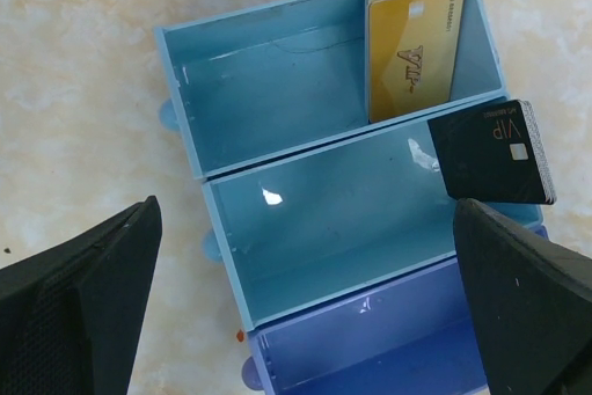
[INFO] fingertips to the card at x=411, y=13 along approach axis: 143 millimeters.
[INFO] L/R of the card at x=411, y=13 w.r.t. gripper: Right.
